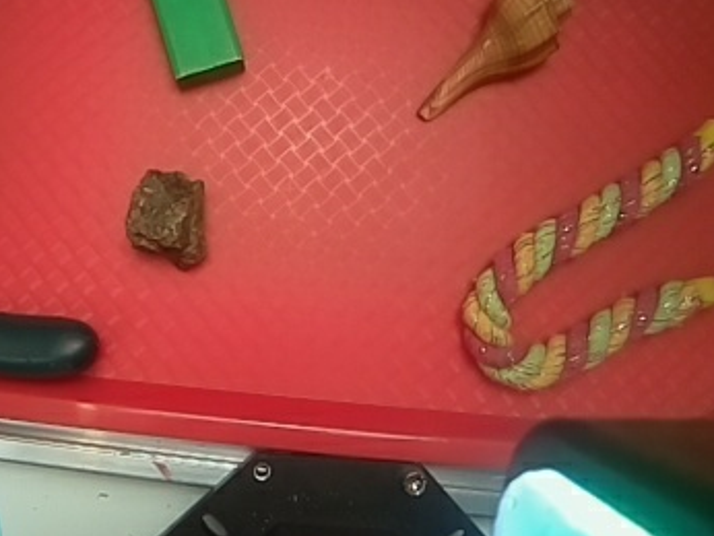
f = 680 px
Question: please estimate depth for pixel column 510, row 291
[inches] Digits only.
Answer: 11.2

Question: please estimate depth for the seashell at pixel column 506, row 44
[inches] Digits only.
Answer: 11.1

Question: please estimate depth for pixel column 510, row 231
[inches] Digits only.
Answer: 11.7

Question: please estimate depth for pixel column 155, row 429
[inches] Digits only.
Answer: 10.2

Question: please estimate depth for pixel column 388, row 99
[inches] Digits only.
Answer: 11.5

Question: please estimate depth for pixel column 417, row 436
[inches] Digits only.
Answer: 10.8

